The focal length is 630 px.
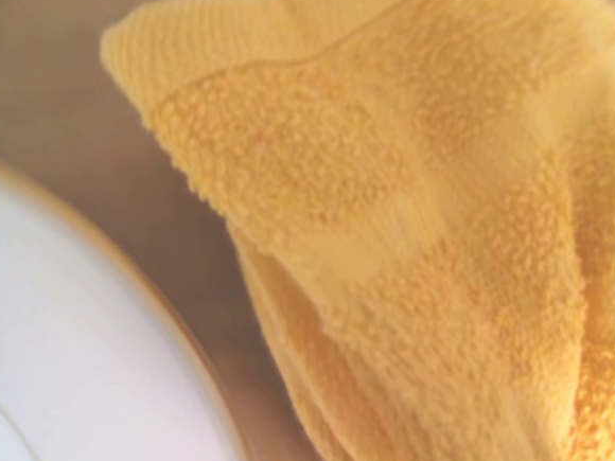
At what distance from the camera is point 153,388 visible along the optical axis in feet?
0.492

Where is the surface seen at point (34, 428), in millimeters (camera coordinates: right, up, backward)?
(-65, -47, -153)

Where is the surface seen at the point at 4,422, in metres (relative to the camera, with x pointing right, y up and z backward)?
(-0.073, -0.046, -0.154)

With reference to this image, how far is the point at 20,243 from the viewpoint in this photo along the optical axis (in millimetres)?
151

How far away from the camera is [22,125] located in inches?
6.67

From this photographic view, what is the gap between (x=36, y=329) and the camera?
151 millimetres

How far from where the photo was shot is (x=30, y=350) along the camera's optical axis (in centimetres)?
15.2

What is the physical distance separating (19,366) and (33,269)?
0.076ft

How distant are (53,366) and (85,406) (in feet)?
0.040

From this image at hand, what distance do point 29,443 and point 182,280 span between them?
53 mm

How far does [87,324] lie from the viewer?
5.94 inches

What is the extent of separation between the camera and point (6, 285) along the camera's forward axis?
0.151 m

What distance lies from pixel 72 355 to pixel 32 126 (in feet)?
0.205

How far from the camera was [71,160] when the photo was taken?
169 mm
